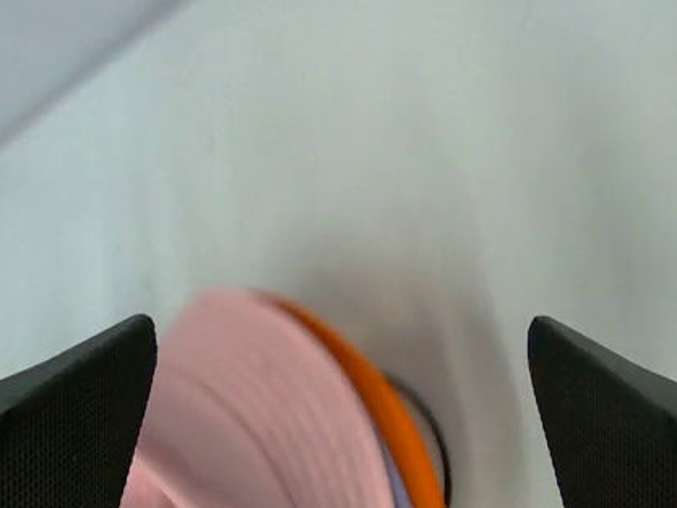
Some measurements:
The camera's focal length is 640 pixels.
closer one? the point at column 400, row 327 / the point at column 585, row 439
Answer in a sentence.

Comparing the point at column 400, row 327 with the point at column 585, row 439, the nearer to the camera is the point at column 585, row 439.

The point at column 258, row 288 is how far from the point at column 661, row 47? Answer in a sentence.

The point at column 661, row 47 and the point at column 258, row 288 sit about 362 millimetres from each other.

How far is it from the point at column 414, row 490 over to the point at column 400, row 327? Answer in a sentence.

A straight line from the point at column 414, row 490 to the point at column 400, row 327 would be 177 millimetres long.

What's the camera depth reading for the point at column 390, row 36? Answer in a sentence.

The estimated depth of the point at column 390, row 36 from the camera is 513 millimetres.

